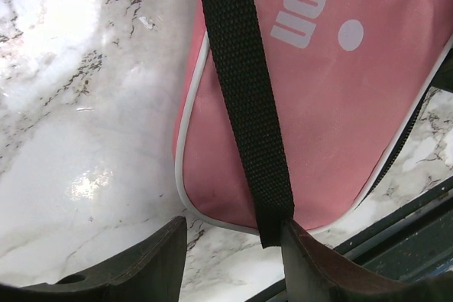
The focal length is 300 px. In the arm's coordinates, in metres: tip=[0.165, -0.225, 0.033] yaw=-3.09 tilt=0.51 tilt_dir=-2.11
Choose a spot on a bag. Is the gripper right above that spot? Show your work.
Bag: pixel (348, 66)
Going straight down, the gripper lands at: (233, 223)
Gap right in the picture ≈ 0.047 m
Gap up in the picture ≈ 0.073 m
Picture right, in the arm's axes = (cos(yaw), sin(yaw)) = (cos(-3.09), sin(-3.09)) = (-0.999, -0.052)
Picture up, in the arm's axes = (-sin(yaw), cos(yaw)) = (0.052, -0.999)
Move = gap right × picture right + gap up × picture up = 0.047 × (-0.999, -0.052) + 0.073 × (0.052, -0.999) = (-0.043, -0.075) m
Goal = tip + move = (0.165, -0.225) + (-0.043, -0.075) = (0.122, -0.300) m
Distance to move = √((-0.043)² + (-0.075)²) = 0.086 m
Lined up (within 0.02 m)? 0.086 ≥ 0.02, so no
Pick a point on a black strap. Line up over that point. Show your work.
Black strap: pixel (231, 21)
Going straight down, the gripper lands at: (233, 223)
Gap right in the picture ≈ 0.001 m
Gap up in the picture ≈ 0.089 m
Picture right, in the arm's axes = (cos(yaw), sin(yaw)) = (cos(-3.09), sin(-3.09)) = (-0.999, -0.052)
Picture up, in the arm's axes = (-sin(yaw), cos(yaw)) = (0.052, -0.999)
Move = gap right × picture right + gap up × picture up = 0.001 × (-0.999, -0.052) + 0.089 × (0.052, -0.999) = (0.004, -0.089) m
Goal = tip + move = (0.165, -0.225) + (0.004, -0.089) = (0.169, -0.314) m
Distance to move = √(0.004² + (-0.089)²) = 0.089 m
Already lined up (within 0.02 m)? 0.089 ≥ 0.02, so no
